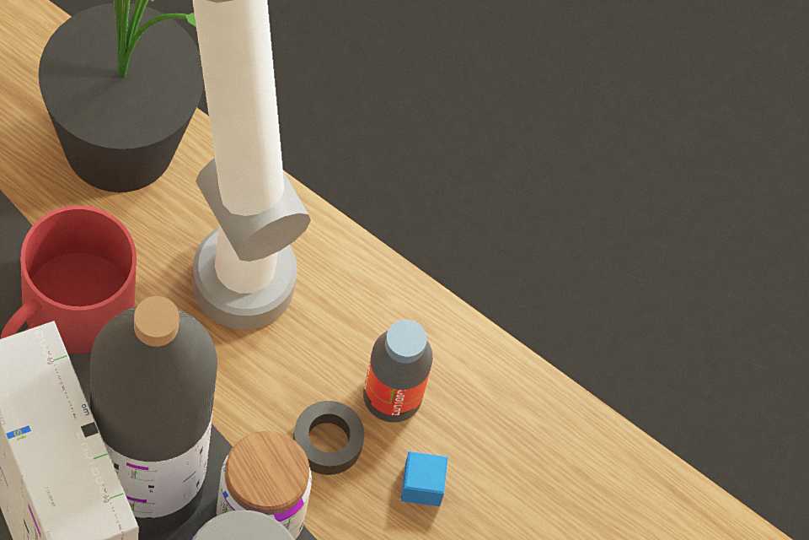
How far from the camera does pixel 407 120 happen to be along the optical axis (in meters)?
3.454

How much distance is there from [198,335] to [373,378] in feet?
0.813

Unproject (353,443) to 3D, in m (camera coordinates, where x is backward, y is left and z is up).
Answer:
(-2.366, 0.039, -0.132)

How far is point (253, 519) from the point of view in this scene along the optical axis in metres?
2.188

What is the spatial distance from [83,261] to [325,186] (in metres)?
1.005

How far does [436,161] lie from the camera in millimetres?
3436

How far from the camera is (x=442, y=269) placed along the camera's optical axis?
3.381 meters

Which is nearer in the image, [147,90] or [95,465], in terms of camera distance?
[95,465]

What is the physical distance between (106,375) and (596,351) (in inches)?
51.30

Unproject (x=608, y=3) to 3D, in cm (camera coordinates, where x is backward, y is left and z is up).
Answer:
(-354.2, -23.4, 30.4)

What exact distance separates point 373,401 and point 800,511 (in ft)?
3.412

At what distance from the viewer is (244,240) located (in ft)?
7.429

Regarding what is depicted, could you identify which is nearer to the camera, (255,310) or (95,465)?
(95,465)

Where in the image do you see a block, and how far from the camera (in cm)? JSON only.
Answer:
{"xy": [424, 478], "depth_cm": 234.7}

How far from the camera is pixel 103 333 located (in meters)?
2.140

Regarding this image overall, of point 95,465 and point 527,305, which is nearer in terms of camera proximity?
point 95,465

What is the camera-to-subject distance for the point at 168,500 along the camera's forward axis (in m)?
2.276

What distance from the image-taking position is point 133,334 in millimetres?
2090
